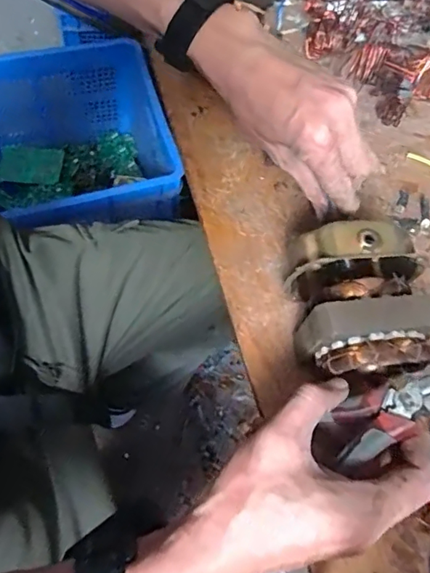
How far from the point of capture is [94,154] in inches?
47.32

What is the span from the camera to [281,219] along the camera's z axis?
0.438 metres

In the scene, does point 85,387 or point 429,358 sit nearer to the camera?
point 429,358

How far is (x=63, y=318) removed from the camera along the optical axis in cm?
52.8

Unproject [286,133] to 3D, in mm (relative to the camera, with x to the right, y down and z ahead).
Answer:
(49, -106, 330)

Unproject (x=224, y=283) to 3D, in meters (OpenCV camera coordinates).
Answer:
(0.007, -0.004, 0.409)

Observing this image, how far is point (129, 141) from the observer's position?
47.97 inches

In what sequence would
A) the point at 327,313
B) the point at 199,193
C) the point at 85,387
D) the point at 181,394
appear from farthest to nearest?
1. the point at 181,394
2. the point at 85,387
3. the point at 199,193
4. the point at 327,313

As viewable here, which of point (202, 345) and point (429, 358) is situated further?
point (202, 345)

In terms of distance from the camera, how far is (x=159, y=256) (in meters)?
0.592

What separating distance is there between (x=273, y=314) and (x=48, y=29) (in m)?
1.608

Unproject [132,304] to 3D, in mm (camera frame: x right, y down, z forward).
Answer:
(-99, 19, 572)

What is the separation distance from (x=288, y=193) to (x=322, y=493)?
261 millimetres

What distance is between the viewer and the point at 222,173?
45.5 cm

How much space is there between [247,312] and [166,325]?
22.6 cm

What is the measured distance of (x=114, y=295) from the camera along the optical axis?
1.874 ft

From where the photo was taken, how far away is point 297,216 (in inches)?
17.27

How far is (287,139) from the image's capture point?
1.085ft

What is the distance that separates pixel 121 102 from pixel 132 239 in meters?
0.701

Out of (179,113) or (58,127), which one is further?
(58,127)

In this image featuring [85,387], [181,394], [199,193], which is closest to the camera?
[199,193]

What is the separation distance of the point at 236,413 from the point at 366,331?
0.811 meters

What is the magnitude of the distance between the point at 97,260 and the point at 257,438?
32.8 centimetres
